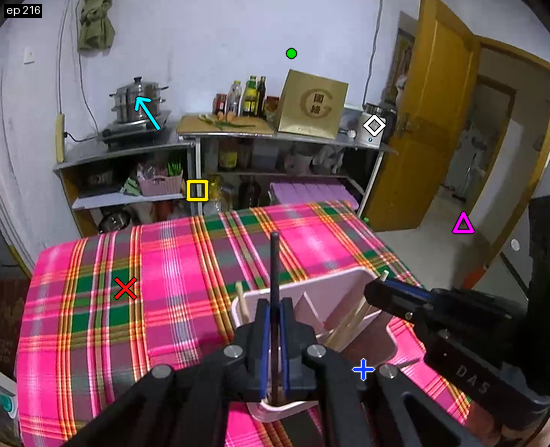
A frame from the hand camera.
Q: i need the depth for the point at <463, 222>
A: Roughly 2362 mm from the viewpoint.
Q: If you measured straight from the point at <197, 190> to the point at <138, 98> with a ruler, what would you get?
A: It comes to 567 mm.
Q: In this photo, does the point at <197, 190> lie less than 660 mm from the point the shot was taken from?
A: no
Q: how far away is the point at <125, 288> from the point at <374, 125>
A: Around 1276 mm, point to point.
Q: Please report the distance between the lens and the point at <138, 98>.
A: 839 mm, roughly.
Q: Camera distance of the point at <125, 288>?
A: About 310 mm.
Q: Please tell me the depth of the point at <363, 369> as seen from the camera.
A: It's 66 mm away.
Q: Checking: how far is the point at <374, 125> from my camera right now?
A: The point at <374, 125> sits about 1096 mm away.
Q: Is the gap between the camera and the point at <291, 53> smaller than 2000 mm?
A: yes
